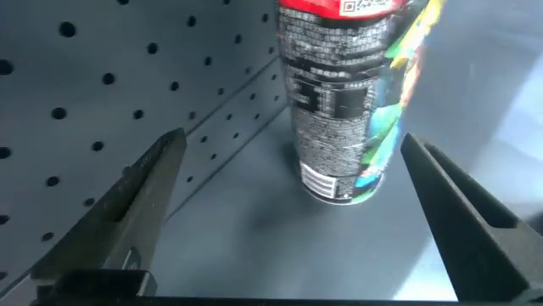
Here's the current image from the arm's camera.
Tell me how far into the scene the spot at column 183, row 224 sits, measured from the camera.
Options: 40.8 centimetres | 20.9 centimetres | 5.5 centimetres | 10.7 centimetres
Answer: 20.9 centimetres
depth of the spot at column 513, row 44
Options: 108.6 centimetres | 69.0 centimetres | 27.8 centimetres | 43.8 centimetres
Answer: 27.8 centimetres
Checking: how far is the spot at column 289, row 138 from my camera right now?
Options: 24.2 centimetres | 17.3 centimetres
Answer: 24.2 centimetres
